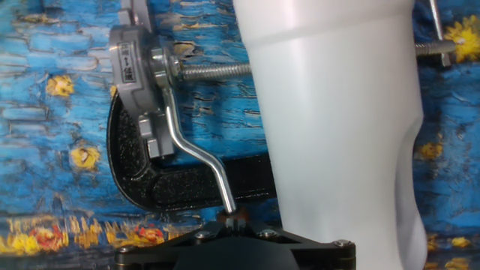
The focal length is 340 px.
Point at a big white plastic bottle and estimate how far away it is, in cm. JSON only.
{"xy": [331, 49], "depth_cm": 22.0}
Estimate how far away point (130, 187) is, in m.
0.321
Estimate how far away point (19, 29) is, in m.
0.317
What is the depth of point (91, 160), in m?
0.331
